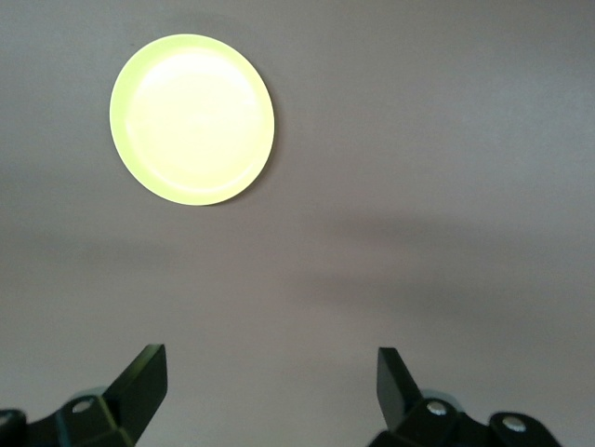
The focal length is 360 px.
Measured from the camera, the yellow plate at pixel (192, 120) is 416 millimeters away.
The camera is separated from the point at (85, 195) by 442 millimeters.
Looking at the point at (282, 115) and the point at (181, 335), the camera sits closer to the point at (282, 115).
The point at (138, 109) is farther from the camera than the point at (411, 386) by 294 millimeters.
